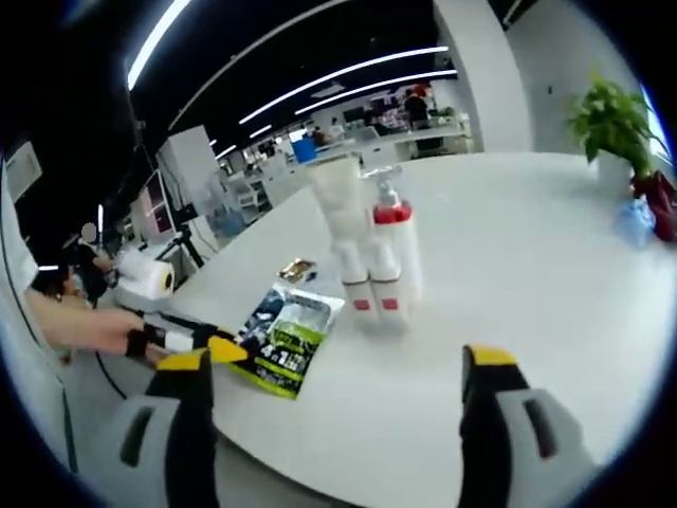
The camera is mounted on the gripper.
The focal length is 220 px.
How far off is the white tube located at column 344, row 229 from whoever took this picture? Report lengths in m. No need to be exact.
Looks like 0.24 m.
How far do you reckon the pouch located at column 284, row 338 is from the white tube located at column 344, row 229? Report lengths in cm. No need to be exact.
roughly 15 cm
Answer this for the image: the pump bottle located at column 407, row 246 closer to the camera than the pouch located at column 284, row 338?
Yes
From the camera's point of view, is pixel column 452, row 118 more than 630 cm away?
No
